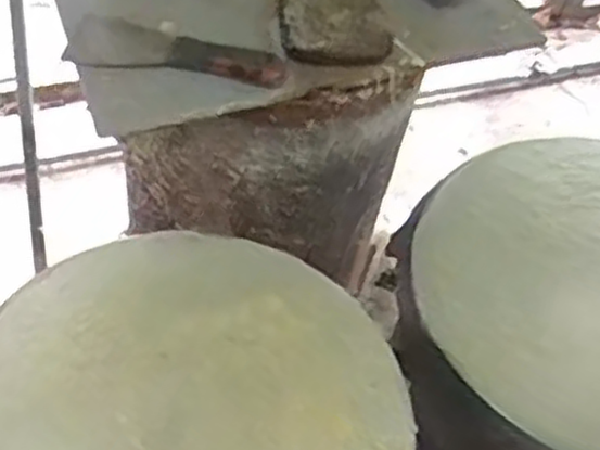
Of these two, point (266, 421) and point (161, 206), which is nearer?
point (266, 421)

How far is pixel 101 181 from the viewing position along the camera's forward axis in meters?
1.804

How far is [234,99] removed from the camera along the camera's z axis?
2.738ft

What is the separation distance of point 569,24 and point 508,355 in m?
1.953

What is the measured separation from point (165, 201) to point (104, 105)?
263mm

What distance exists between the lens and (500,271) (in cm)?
83.3

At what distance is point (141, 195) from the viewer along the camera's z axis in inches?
42.53

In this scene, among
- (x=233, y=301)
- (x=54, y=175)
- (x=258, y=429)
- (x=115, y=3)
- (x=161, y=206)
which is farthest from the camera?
(x=54, y=175)

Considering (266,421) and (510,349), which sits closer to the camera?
(266,421)

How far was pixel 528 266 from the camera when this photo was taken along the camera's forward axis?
844mm

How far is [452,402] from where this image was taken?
0.788 metres

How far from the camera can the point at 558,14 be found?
2.516 m

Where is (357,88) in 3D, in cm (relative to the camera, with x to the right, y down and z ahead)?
(5.6, -13.9, 88.2)

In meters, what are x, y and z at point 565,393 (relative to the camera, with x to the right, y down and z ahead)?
(0.238, 0.154, 0.763)

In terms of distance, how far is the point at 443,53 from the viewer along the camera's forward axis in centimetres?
92.6

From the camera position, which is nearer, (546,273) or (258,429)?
(258,429)

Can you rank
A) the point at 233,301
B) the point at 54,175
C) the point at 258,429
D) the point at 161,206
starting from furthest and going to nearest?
the point at 54,175, the point at 161,206, the point at 233,301, the point at 258,429

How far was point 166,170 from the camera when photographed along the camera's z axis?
98.6cm

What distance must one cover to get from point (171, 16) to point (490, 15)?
369mm

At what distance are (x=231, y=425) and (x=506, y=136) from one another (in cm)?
173.8

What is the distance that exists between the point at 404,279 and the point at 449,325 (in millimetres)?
77

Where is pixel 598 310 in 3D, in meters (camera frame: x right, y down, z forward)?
(0.287, 0.086, 0.834)

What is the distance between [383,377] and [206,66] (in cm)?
36.0
